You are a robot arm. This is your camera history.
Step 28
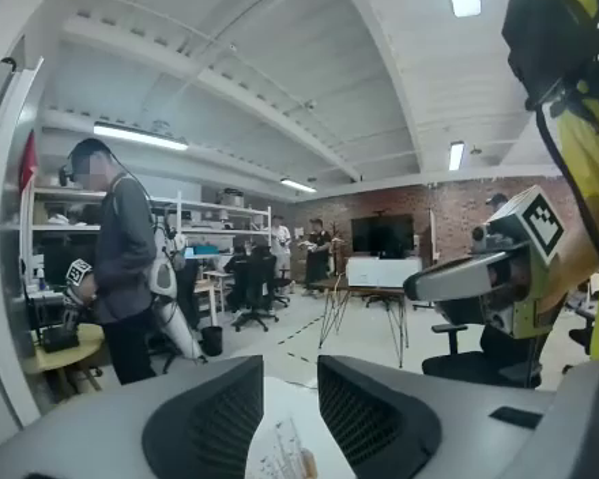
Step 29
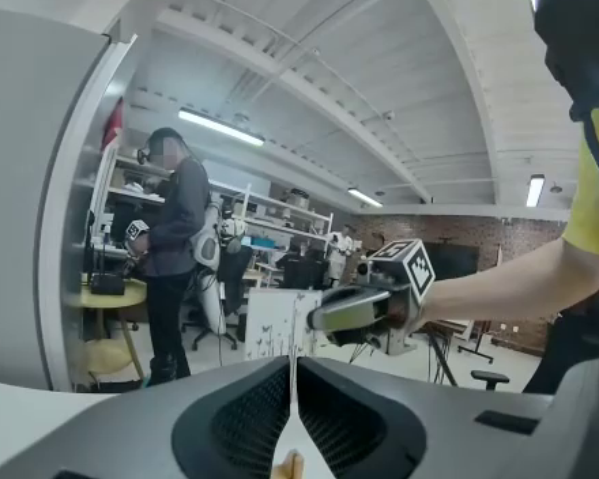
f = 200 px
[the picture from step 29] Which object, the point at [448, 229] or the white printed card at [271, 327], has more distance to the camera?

That would be the point at [448, 229].

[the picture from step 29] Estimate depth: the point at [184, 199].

I'd estimate 0.92 m.

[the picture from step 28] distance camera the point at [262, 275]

Roughly 2.60 m from the viewpoint.

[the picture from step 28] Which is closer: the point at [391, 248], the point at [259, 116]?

the point at [259, 116]

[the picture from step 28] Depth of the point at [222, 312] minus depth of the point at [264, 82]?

1.02 m farther.

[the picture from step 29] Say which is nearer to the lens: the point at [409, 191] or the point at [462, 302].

The point at [462, 302] is nearer.

